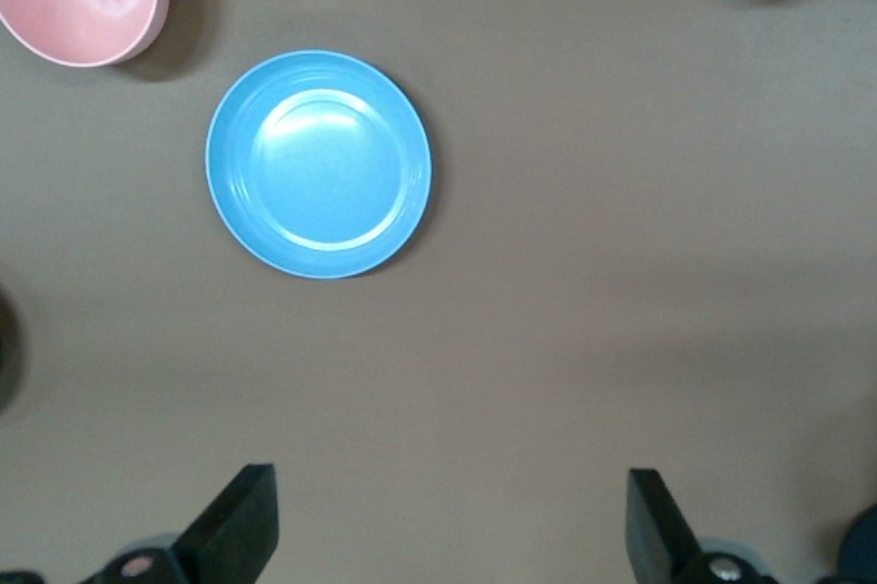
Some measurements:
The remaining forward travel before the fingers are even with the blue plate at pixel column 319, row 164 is 39 centimetres.
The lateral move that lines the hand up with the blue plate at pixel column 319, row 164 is 15 centimetres to the left.
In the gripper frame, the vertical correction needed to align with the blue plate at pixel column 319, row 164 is 11 centimetres up.
